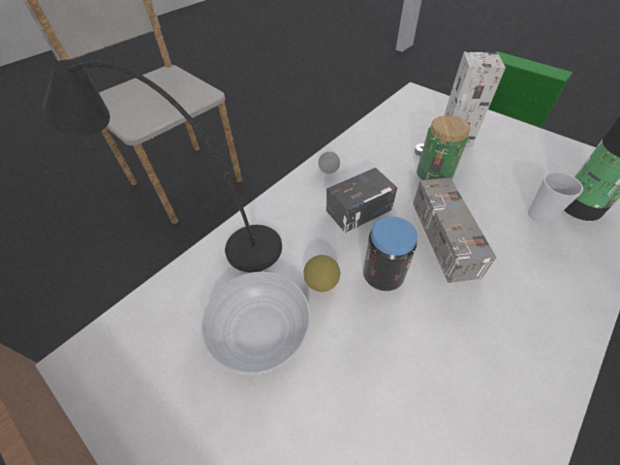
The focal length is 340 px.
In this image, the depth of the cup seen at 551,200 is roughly 0.67 meters.
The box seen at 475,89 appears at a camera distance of 0.78 meters.
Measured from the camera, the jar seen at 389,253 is 0.54 meters away.
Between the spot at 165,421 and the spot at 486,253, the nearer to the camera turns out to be the spot at 165,421.
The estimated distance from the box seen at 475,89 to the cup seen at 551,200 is 0.30 meters.
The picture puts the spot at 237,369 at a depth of 0.51 meters.
